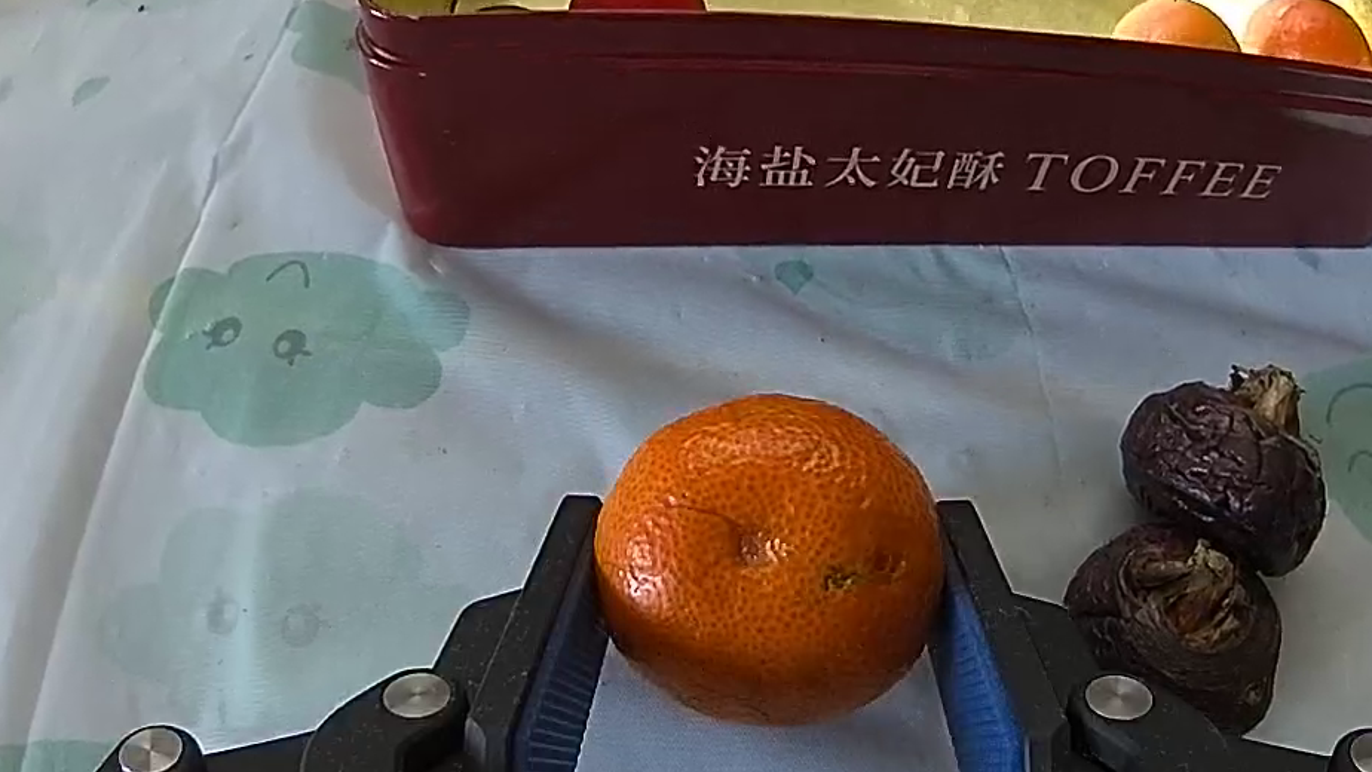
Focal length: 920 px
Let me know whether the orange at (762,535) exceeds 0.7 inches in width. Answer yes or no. yes
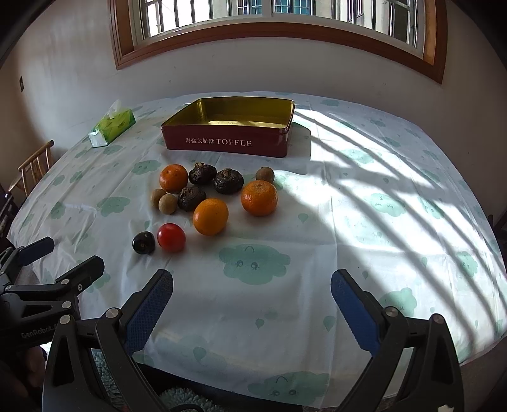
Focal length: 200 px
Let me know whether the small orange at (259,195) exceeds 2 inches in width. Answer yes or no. no
